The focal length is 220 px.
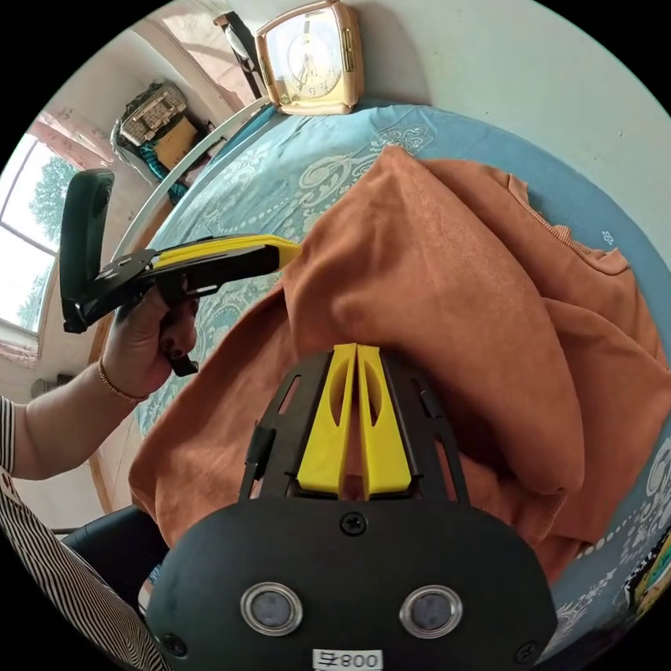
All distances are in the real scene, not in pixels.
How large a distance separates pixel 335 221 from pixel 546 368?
29.9 cm

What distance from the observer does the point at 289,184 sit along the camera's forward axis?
0.43 m

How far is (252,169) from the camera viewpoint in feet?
1.70

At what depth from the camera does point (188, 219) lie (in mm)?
577

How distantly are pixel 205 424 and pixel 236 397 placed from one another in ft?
0.30

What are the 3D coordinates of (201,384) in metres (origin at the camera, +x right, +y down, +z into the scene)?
(-0.228, 0.078, 0.330)

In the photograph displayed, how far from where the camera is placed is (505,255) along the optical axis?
0.17 meters

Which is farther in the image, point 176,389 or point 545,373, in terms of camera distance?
point 176,389

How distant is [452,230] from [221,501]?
510 millimetres

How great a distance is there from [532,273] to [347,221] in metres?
0.24

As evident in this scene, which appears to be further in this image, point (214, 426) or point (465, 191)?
point (214, 426)

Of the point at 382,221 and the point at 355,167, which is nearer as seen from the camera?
the point at 382,221

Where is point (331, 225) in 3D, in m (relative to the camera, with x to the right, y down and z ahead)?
(-0.008, -0.155, 0.291)

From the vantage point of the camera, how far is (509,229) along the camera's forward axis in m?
0.20

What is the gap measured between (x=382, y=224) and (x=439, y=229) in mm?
76

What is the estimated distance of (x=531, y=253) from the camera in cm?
18.3

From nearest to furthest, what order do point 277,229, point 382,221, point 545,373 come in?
point 545,373
point 382,221
point 277,229

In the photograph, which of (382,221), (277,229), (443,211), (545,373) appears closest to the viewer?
(545,373)

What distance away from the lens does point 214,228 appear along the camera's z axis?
492 millimetres

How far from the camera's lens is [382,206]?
272 millimetres

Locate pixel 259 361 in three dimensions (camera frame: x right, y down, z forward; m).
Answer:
(-0.116, 0.038, 0.321)

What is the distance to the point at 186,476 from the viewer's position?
30.9cm

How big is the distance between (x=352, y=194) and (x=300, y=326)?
221 millimetres
